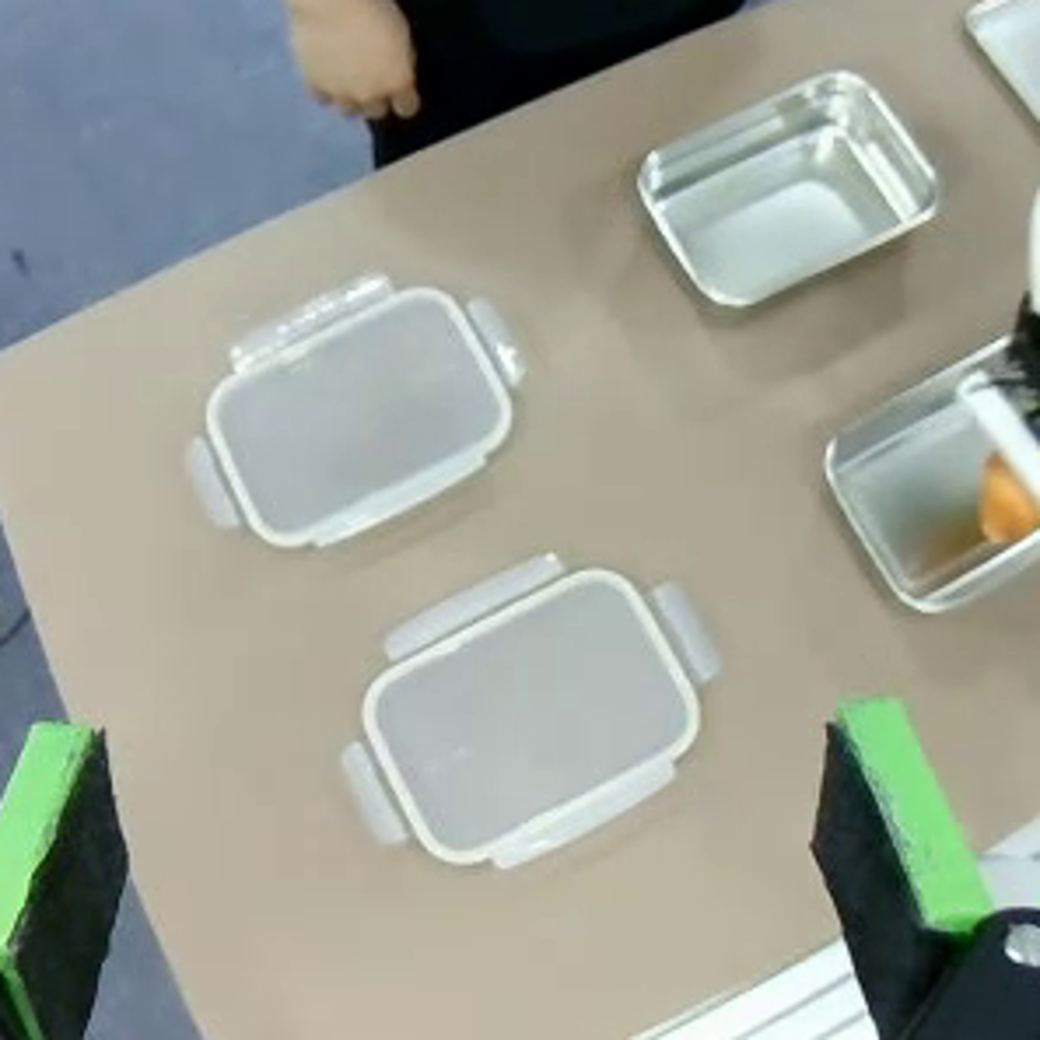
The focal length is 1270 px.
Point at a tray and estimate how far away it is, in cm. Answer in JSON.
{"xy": [810, 180], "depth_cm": 87.7}
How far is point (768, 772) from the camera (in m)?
0.734
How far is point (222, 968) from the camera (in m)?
0.716
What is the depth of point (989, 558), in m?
0.765
